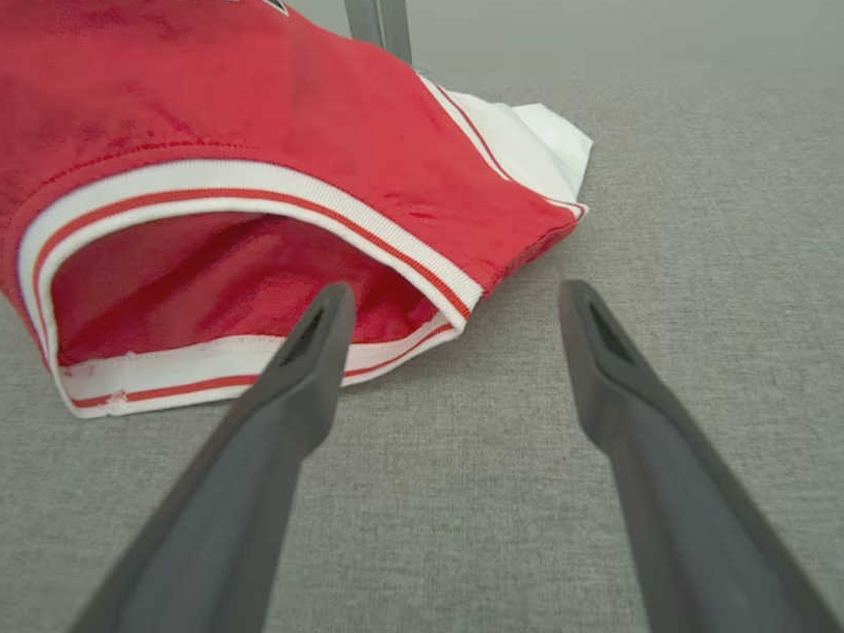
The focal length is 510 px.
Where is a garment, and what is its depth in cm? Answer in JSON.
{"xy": [209, 162], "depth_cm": 16.3}
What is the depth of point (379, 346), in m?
0.197
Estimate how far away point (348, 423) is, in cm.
18.0
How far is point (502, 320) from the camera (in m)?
0.206
